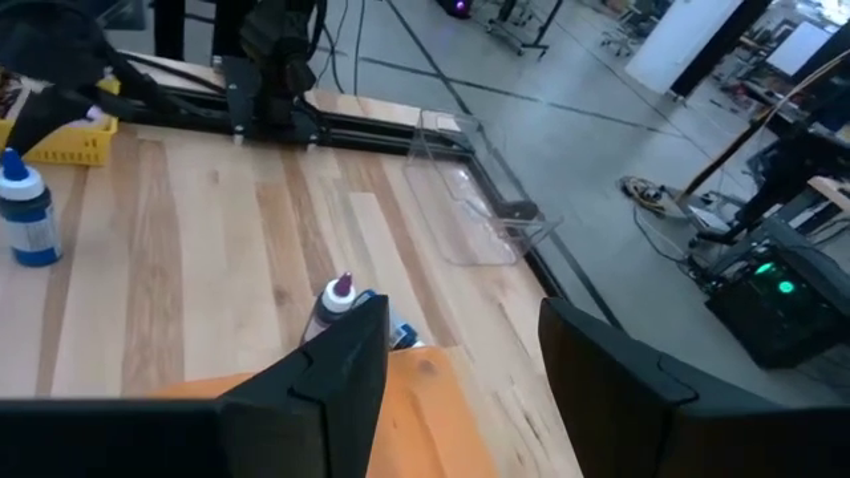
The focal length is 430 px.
Question: Is the blue-capped bottle at (x=31, y=227) within 0.3 meters of the gripper fingertips along a straight line?
Answer: No.

Question: In which horizontal direction in the image must the blue cap at (x=16, y=173) be moved to line up with the gripper?
Answer: Right.

Question: After a forward step of 0.09 meters, would the gripper's fingertips sit short of the blue cap at (x=16, y=173)?
Answer: Yes.

